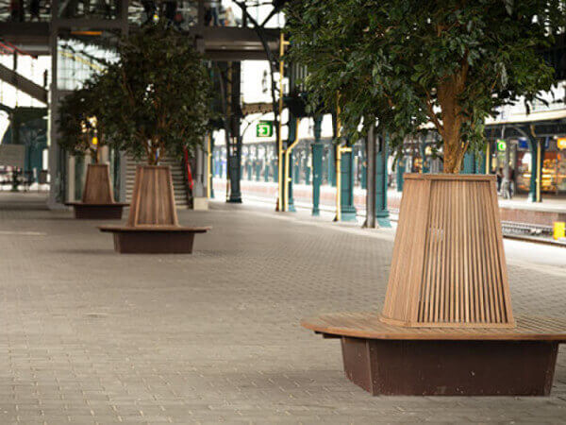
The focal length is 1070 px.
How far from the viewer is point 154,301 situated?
11.8 m

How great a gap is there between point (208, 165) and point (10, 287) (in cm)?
3347

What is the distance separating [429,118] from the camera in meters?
7.43

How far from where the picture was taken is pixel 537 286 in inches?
559

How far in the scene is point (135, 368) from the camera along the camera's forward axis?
7753mm

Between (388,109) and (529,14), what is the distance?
1132mm

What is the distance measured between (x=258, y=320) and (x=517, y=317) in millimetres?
3398

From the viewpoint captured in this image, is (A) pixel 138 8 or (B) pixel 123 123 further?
(A) pixel 138 8

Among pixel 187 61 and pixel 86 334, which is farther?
pixel 187 61

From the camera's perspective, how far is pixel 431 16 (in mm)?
7038

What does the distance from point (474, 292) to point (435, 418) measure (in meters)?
1.11

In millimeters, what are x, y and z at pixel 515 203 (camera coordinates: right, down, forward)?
(11415, -440, 52923)

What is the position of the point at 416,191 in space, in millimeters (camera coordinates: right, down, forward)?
(892, -142, 7192)

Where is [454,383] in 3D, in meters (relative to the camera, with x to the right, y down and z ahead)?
(1.11, 1.11, 6.95)

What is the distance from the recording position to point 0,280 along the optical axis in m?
13.7

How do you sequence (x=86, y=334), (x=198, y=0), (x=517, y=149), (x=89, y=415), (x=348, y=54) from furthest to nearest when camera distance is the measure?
1. (x=517, y=149)
2. (x=198, y=0)
3. (x=86, y=334)
4. (x=348, y=54)
5. (x=89, y=415)

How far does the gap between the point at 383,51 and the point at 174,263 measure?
33.3ft

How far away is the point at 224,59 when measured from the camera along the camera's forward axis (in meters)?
42.7

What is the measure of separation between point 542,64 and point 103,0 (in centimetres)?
3288

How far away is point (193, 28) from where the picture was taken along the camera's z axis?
3821cm

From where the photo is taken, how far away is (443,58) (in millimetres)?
6816

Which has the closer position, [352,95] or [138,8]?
[352,95]

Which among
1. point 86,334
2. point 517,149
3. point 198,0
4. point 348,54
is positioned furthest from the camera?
point 517,149
